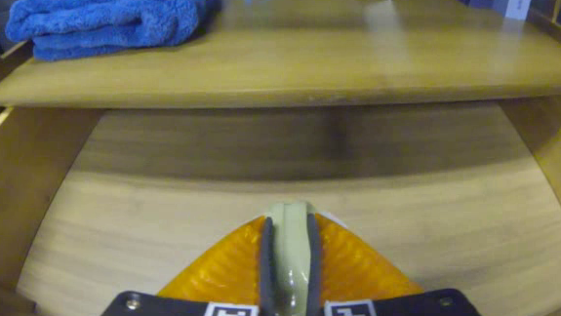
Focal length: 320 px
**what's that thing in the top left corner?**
it's a folded blue towel.

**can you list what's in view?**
blue towel, wooden surfaces, orange gripper fingers, pale green object

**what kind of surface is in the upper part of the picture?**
it's a smooth, yellowish-brown wooden top.

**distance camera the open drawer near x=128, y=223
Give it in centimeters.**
24.3 cm

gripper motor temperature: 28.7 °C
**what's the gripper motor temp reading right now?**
28.7 °C

